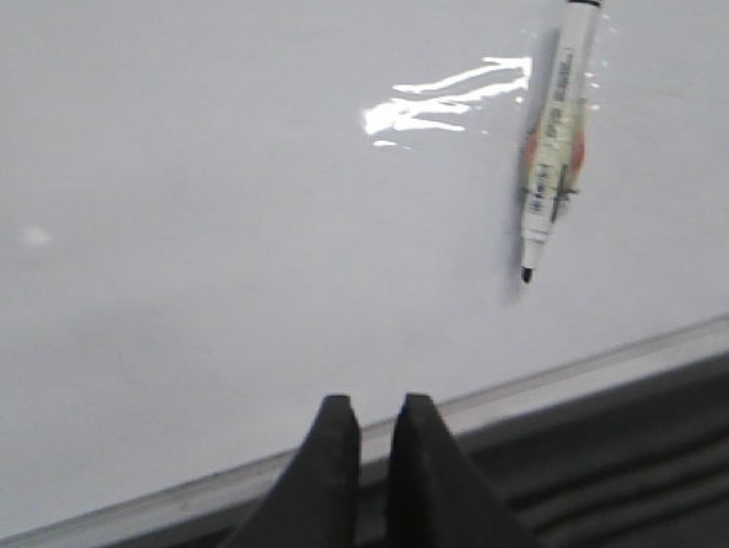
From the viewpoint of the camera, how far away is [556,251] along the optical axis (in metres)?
0.361

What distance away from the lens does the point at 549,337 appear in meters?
0.368

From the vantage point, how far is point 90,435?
14.27 inches

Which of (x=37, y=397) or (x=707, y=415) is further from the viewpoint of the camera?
(x=707, y=415)

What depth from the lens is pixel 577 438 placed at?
18.29 inches

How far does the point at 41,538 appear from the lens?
0.368 meters

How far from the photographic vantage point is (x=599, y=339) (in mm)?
371

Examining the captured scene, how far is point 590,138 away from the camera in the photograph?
0.352 meters

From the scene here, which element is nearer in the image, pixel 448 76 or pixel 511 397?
pixel 448 76

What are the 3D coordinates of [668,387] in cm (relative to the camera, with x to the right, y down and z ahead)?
(16.5, 6.1, 39.6)

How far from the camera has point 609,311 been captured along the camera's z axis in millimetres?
368

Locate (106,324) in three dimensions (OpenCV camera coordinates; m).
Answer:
(-0.125, 0.024, 0.354)

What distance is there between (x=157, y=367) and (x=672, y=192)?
269 mm

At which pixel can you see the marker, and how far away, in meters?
[558, 138], 0.334 meters

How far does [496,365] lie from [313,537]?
0.997 ft

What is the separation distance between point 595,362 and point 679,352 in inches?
1.71

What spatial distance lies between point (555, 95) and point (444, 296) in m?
0.110
